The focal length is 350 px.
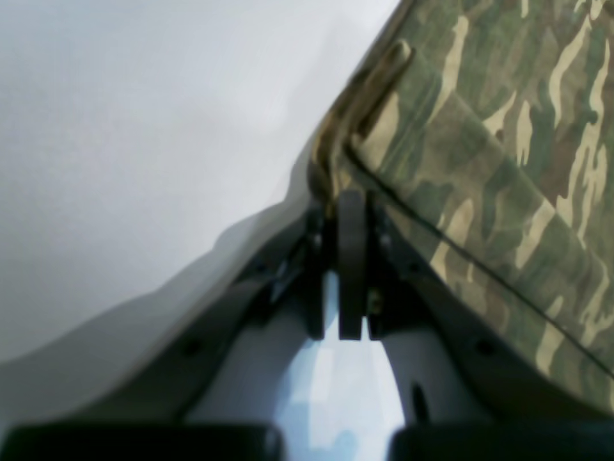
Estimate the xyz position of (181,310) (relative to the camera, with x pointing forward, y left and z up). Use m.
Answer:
(0.108, 0.037, -0.024)

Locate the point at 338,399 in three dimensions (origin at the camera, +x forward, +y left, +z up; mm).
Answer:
(122, -11, -60)

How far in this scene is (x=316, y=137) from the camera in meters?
0.12

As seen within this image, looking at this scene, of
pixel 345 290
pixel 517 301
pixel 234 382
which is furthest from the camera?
pixel 517 301

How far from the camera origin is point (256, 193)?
0.384ft

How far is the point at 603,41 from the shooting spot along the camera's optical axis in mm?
216

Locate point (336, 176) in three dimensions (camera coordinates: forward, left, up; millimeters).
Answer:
(120, -10, 19)

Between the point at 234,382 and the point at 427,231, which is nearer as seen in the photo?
the point at 234,382

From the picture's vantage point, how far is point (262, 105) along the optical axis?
120 mm

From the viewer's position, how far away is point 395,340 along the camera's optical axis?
0.282 ft

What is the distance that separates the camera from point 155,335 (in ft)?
0.35

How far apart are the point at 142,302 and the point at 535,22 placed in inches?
9.39

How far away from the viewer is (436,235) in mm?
133

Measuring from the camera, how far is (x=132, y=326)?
10.4cm

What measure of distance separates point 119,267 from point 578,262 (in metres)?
0.19

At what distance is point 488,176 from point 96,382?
154 millimetres

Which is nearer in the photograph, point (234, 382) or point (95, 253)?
point (234, 382)

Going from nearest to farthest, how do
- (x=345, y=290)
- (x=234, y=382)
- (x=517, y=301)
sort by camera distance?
(x=234, y=382) → (x=345, y=290) → (x=517, y=301)

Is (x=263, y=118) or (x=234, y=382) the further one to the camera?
(x=263, y=118)

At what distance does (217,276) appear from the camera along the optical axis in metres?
0.11

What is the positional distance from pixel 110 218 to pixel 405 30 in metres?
0.13

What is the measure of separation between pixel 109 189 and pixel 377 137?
0.09 m

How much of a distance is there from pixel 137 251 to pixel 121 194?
0.055 ft
